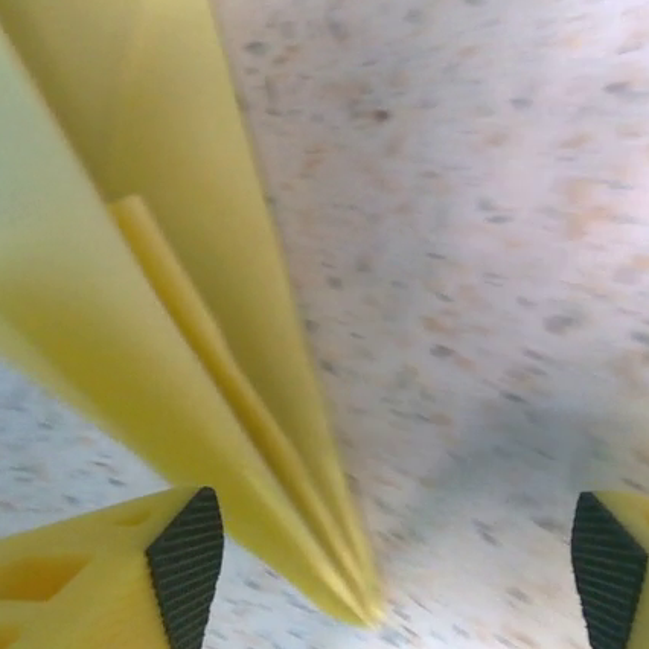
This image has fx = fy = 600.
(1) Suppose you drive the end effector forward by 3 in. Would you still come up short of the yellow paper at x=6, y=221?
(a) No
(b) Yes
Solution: (a)
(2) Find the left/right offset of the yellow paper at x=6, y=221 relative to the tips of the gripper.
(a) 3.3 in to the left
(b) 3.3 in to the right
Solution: (a)
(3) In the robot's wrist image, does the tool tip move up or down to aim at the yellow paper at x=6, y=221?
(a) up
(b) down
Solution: (a)
